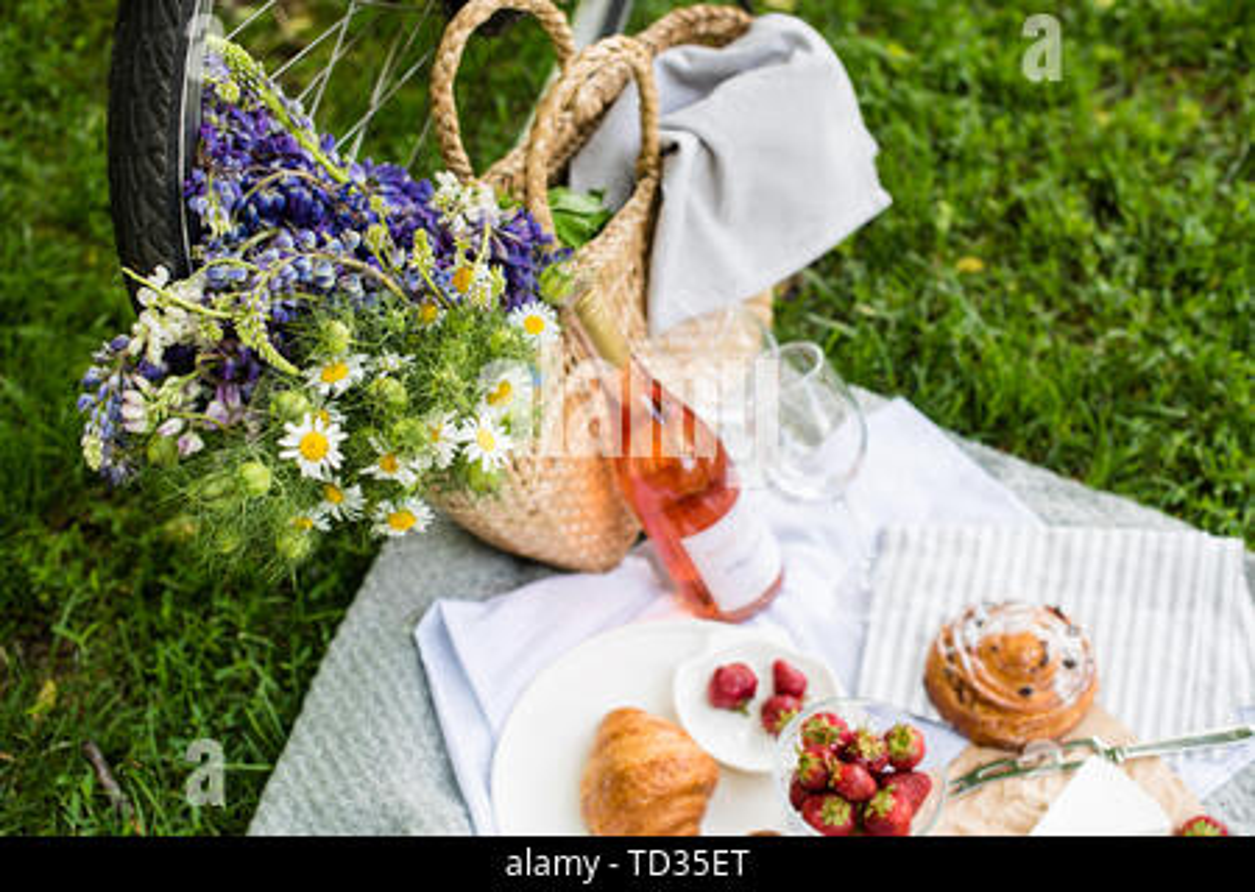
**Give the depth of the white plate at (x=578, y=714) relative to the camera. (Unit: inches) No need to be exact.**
66

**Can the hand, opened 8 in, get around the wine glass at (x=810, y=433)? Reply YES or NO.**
YES

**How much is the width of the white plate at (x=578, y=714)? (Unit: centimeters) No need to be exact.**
24

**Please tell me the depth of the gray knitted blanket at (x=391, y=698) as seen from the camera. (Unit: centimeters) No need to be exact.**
172

